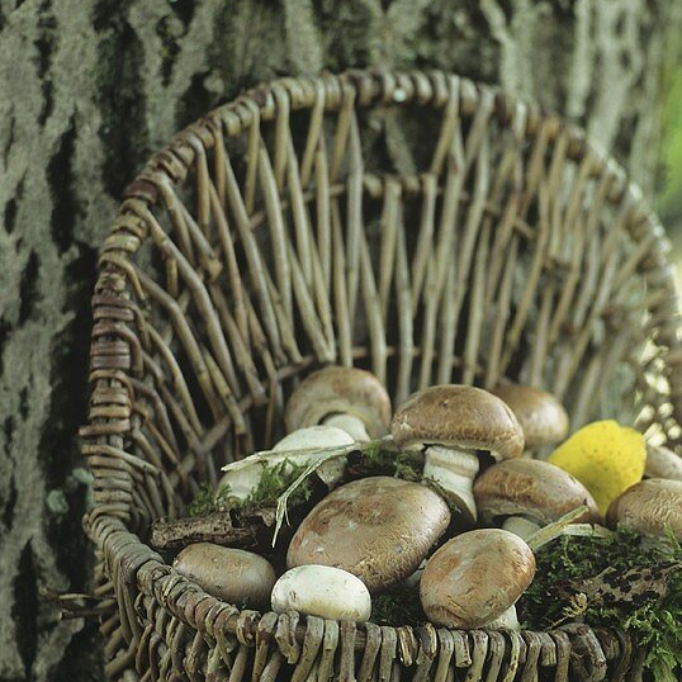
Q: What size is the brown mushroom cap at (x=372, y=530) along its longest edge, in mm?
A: 57mm
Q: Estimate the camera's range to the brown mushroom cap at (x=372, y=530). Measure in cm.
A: 67.4cm
